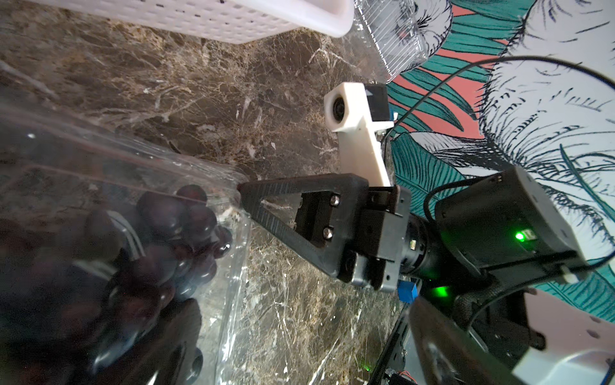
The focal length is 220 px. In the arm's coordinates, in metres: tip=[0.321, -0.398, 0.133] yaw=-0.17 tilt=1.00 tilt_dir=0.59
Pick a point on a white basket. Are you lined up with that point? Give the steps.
White basket: at (221, 20)
Spot straight below the gripper: (192, 270)
Offset right in the picture ≈ -0.015 m, ignoring height (the point only appears right of the landing spot because of the viewpoint)
Offset up in the picture ≈ 0.162 m
Picture right, in the arm's axes = (cos(yaw), sin(yaw)) = (cos(-0.17), sin(-0.17)) = (0.986, -0.169)
Picture up, in the arm's axes = (-sin(yaw), cos(yaw)) = (0.169, 0.986)
Move = offset right × picture right + offset up × picture up = -0.015 × (0.986, -0.169) + 0.162 × (0.169, 0.986) = (0.013, 0.162) m
Goal = tip + move = (0.321, -0.398) + (0.013, 0.162) = (0.334, -0.236) m
Length of the move = √(0.013² + 0.162²) = 0.163 m
Lined up (within 0.02 m)? 0.163 ≥ 0.02, so no
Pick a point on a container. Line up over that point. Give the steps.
Container: at (80, 173)
Spot straight below the gripper: (192, 270)
Offset right in the picture ≈ -0.069 m
Offset up in the picture ≈ 0.062 m
Picture right, in the arm's axes = (cos(yaw), sin(yaw)) = (cos(-0.17), sin(-0.17)) = (0.986, -0.169)
Picture up, in the arm's axes = (-sin(yaw), cos(yaw)) = (0.169, 0.986)
Move = offset right × picture right + offset up × picture up = -0.069 × (0.986, -0.169) + 0.062 × (0.169, 0.986) = (-0.058, 0.073) m
Goal = tip + move = (0.321, -0.398) + (-0.058, 0.073) = (0.263, -0.325) m
Length of the move = √((-0.058)² + 0.073²) = 0.093 m
Already lined up (within 0.02 m)? 0.093 ≥ 0.02, so no
